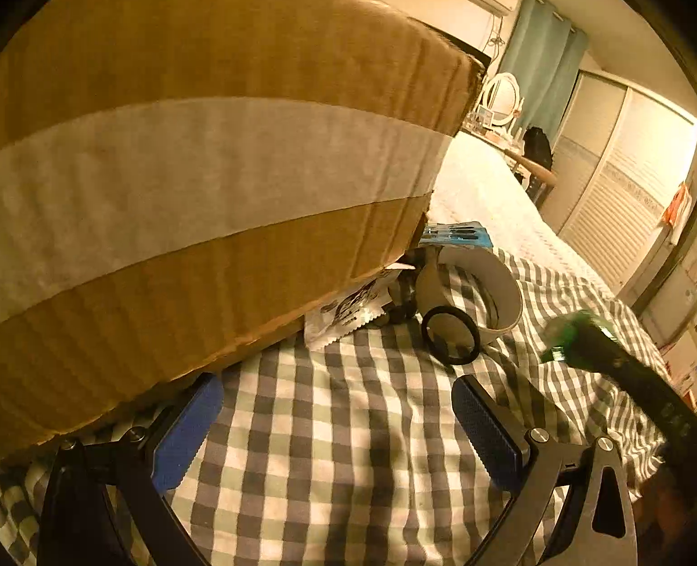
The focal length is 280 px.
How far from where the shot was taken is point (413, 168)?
0.092 m

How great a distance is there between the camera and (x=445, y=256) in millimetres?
216

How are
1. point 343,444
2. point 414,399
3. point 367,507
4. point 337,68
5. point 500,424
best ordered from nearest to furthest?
point 337,68, point 500,424, point 367,507, point 343,444, point 414,399

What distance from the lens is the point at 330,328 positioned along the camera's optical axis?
0.156m

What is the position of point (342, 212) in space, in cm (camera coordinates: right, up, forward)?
(-0.2, 2.1, 8.0)

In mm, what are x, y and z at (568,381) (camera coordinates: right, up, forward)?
(192, -82, 172)

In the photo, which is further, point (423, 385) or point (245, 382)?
point (423, 385)

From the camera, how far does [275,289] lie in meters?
0.081

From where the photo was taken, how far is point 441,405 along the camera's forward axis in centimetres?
14.1

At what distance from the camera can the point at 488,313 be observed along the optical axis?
19.9 cm

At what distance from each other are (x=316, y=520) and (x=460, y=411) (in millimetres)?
76

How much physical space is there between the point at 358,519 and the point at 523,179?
245.9 cm

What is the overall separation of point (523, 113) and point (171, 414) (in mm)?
2752

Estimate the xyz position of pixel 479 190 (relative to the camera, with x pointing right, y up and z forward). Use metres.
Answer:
(0.196, 0.139, 0.366)

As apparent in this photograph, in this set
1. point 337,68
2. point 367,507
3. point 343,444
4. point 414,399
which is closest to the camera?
point 337,68

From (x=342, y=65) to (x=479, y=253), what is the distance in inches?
7.77

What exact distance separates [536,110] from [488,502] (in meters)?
2.802

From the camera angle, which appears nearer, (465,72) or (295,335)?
(465,72)

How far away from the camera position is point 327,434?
115mm

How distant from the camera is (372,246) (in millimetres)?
112

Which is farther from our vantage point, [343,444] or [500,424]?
[343,444]

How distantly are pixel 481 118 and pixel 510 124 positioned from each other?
34.6cm

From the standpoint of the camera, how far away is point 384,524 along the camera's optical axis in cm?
8.7
